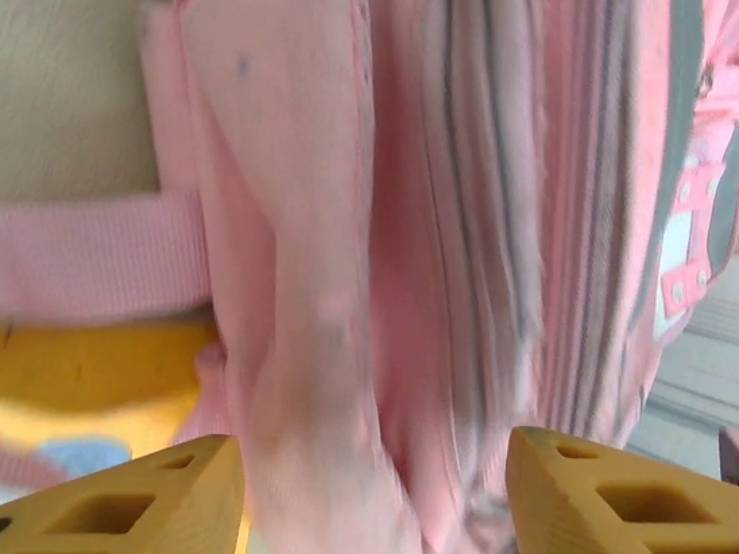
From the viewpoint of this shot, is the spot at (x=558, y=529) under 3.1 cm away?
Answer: no
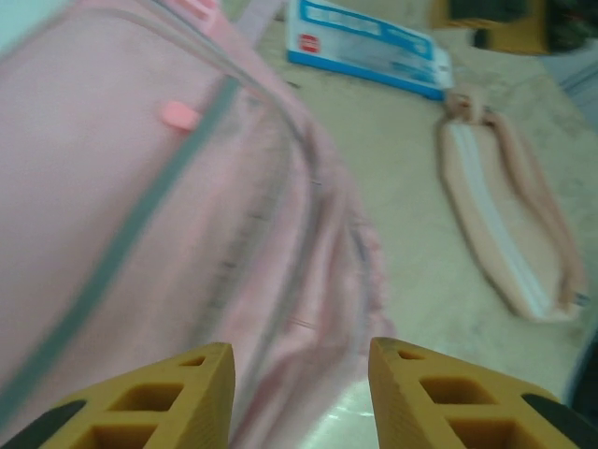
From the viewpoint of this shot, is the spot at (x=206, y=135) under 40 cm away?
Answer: yes
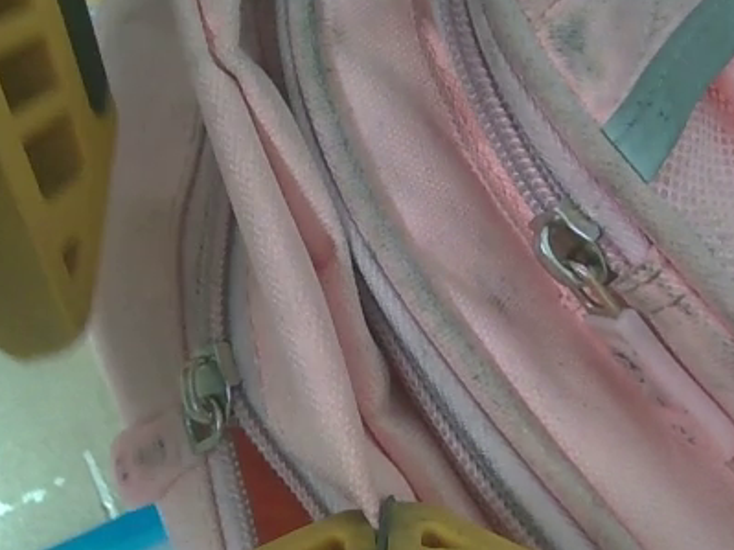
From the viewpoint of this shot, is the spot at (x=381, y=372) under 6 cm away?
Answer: no
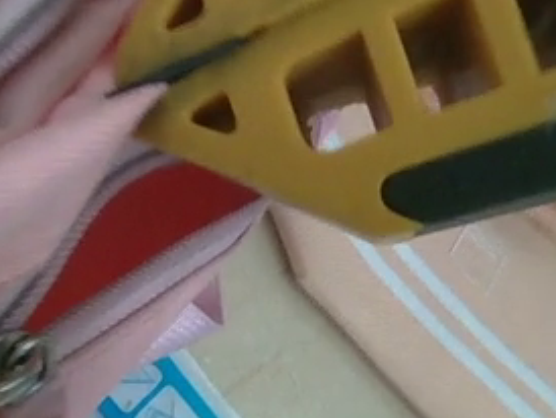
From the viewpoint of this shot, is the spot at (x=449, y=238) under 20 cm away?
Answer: no
